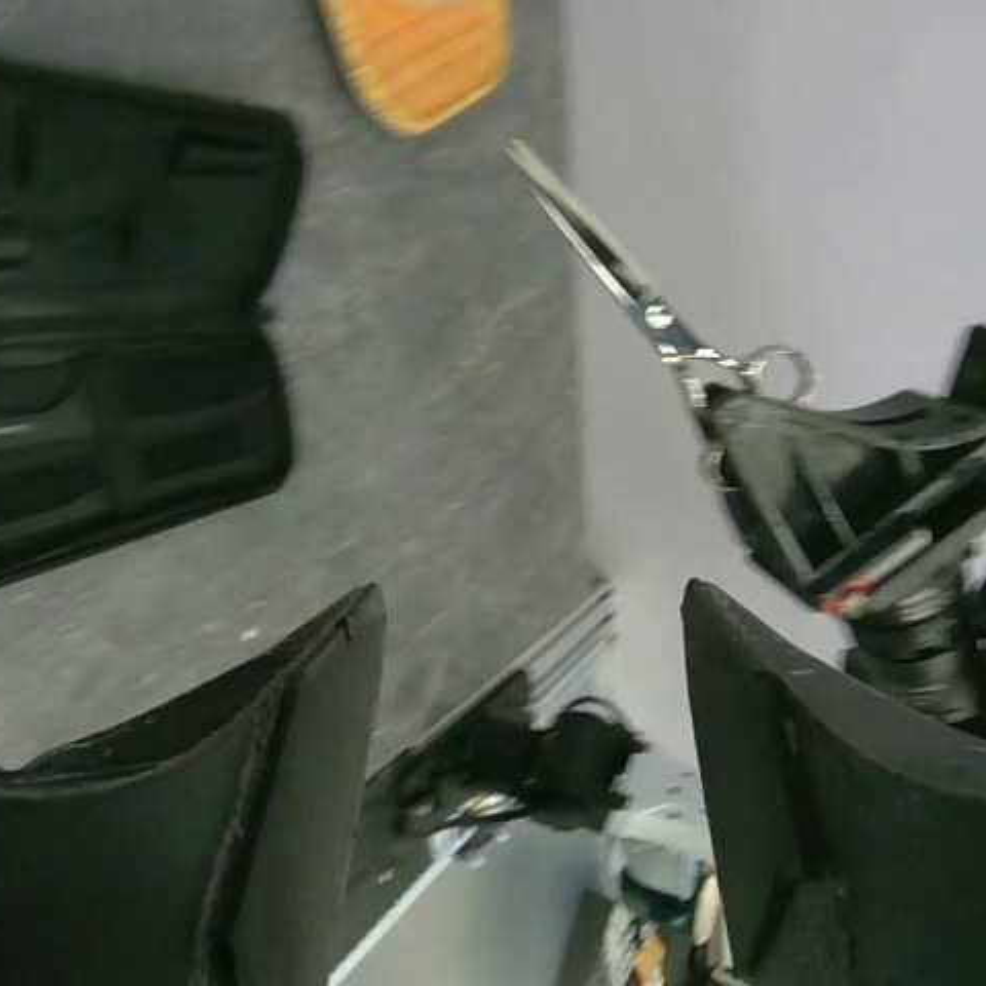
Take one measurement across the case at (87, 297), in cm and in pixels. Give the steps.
Actual size ≈ 20.0 cm
Endpoints: (87, 79), (87, 553)
Apparent size = 553 − 79 = 474 px
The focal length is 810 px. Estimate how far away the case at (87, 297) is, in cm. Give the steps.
Distance = focal length × actual size / apparent size = 810 × 20.0 / 474 = 34.2 cm
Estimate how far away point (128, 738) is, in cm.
7.8
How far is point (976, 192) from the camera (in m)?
0.68
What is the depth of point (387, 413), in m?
0.57
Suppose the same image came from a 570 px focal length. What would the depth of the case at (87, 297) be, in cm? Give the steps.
Distance = focal length × actual size / apparent size = 570 × 20.0 / 474 = 24.1 cm
